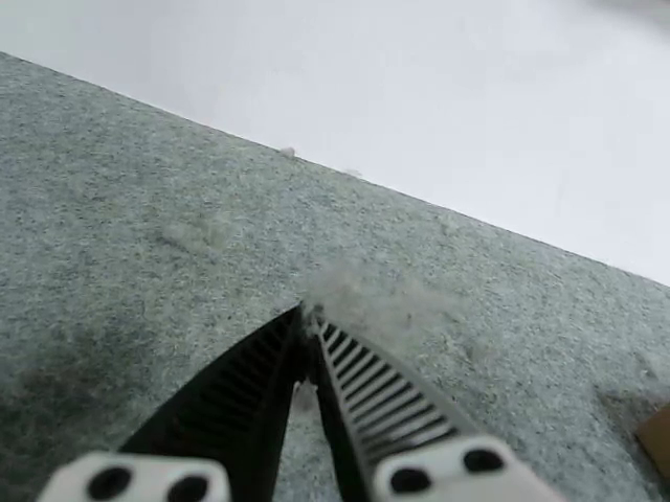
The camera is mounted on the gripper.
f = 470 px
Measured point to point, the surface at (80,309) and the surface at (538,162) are thirty-seven centimetres apart.
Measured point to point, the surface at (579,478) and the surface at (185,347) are twenty-one centimetres apart.
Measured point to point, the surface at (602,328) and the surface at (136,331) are thirty-four centimetres apart.
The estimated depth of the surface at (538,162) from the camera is forty-two centimetres.
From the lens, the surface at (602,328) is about thirty-seven centimetres away.
